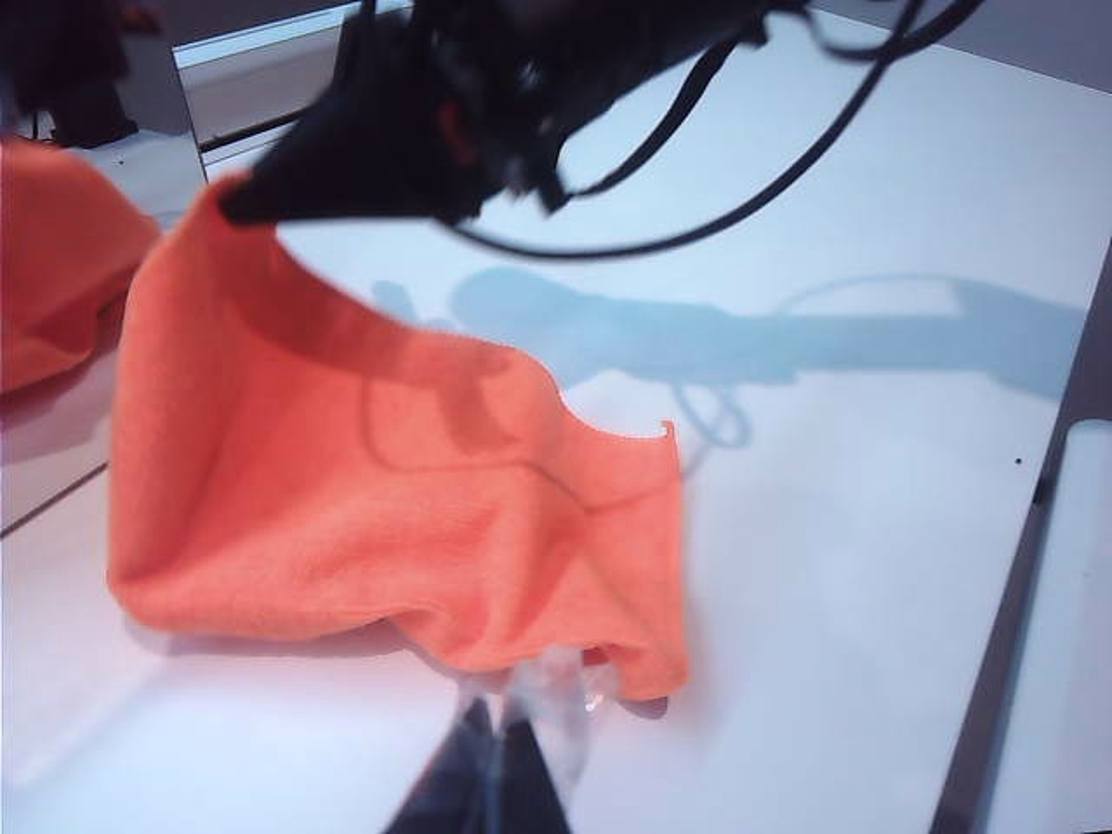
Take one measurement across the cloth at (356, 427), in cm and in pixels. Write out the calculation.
Physical span ≈ 23.2 cm
Edge pixels: (117, 392), (678, 474)
Span in the image = √((678 − 117)² + (474 − 392)²) = 567 px
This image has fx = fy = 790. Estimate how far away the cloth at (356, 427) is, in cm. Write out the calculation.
Distance = focal length × physical span / span in the image = 790 × 23.2 / 567 = 32.3 cm
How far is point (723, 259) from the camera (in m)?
0.540
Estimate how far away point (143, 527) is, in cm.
26.7
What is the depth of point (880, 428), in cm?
42.8
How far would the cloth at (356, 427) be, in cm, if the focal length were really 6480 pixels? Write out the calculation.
Distance = focal length × physical span / span in the image = 6480 × 23.2 / 567 = 265.1 cm
